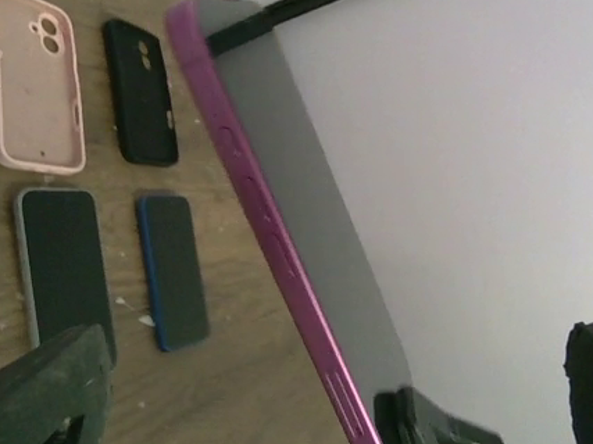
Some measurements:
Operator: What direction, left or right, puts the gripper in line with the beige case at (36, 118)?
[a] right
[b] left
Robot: [b] left
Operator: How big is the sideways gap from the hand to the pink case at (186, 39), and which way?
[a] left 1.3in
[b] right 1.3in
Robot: [a] left 1.3in
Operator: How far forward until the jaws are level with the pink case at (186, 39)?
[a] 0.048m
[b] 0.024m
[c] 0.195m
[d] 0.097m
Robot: [a] 0.048m
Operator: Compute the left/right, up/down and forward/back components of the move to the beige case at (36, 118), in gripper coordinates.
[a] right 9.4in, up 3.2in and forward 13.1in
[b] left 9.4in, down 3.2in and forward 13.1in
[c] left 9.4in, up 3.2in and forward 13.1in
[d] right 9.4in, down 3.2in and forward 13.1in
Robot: [b] left 9.4in, down 3.2in and forward 13.1in
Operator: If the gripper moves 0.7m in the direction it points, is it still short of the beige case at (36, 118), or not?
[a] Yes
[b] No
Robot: [b] No
